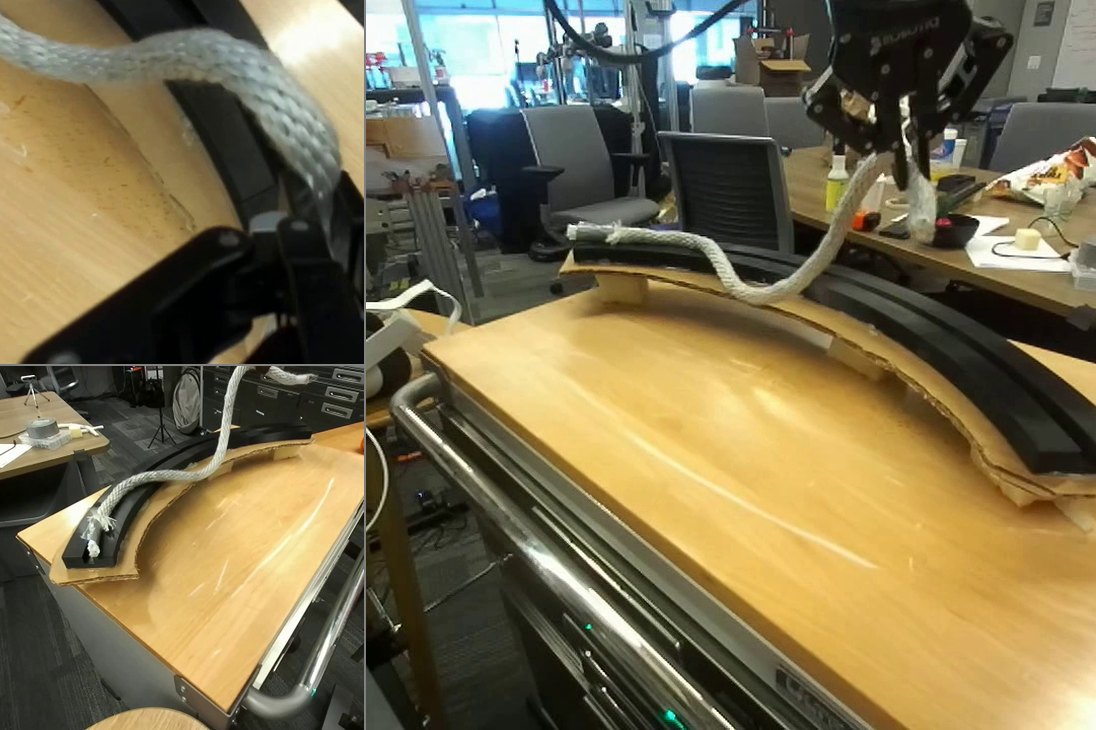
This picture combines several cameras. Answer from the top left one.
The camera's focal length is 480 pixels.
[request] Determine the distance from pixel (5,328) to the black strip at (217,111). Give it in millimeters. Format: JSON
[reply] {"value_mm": 198}
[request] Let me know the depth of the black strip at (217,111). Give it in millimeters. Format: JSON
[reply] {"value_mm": 290}
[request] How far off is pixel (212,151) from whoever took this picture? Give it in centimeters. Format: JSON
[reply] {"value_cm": 29.8}
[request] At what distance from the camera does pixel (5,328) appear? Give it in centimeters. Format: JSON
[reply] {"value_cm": 33.0}
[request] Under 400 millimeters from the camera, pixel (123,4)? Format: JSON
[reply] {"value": true}
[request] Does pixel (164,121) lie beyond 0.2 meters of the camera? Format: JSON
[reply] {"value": true}
